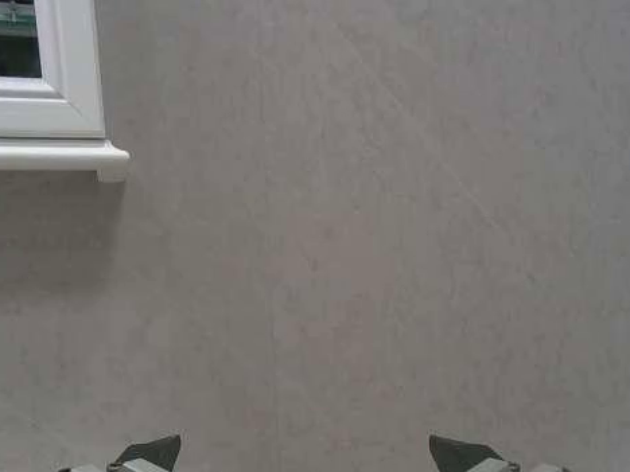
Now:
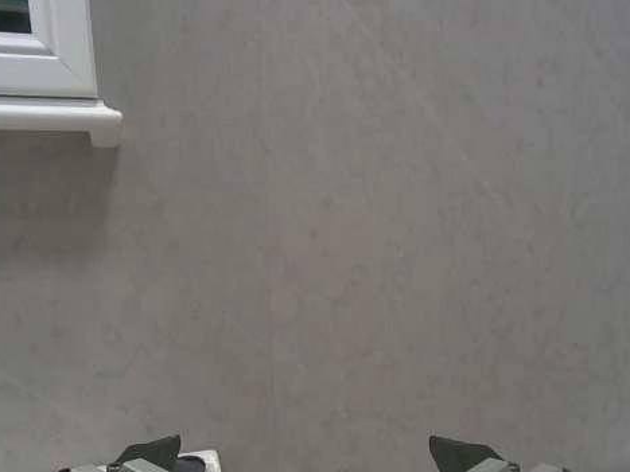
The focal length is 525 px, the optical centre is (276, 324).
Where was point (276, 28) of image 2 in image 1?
[278, 65]
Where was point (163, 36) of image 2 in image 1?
[168, 75]
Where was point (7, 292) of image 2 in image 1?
[13, 325]
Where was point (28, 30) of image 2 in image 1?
[39, 74]
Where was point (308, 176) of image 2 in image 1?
[311, 208]
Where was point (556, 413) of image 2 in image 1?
[558, 438]
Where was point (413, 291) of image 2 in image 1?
[415, 319]
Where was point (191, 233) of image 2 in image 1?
[195, 265]
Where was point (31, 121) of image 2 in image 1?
[40, 162]
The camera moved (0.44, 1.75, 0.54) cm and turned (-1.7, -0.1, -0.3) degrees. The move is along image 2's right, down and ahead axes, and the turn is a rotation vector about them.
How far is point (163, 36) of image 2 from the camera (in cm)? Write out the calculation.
Match in image 1: (168, 75)
Lens distortion: small
Without the rotation = (168, 75) rotated by (1.7, 0.1, 0.3) degrees = (169, 55)
Parallax in y = 55 - 36 = 19 px
Pixels from centre = 55 - 324 = -269 px
Depth = (focal length · move down - pixels from centre · move ahead) / parallax = (525 · 1.75 - (-269) · 0.54) / 19 = (918.75 - (-145.26)) / 19 = 1064.01 / 19 = 56.0 cm
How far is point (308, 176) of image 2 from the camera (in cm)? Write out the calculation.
Match in image 1: (311, 208)
Lens distortion: small
Without the rotation = (311, 208) rotated by (1.7, 0.1, 0.3) degrees = (313, 192)
Parallax in y = 192 - 176 = 16 px
Pixels from centre = 192 - 324 = -132 px
Depth = (focal length · move down - pixels from centre · move ahead) / parallax = (525 · 1.75 - (-132) · 0.54) / 16 = (918.75 - (-71.28)) / 16 = 990.03 / 16 = 61.9 cm
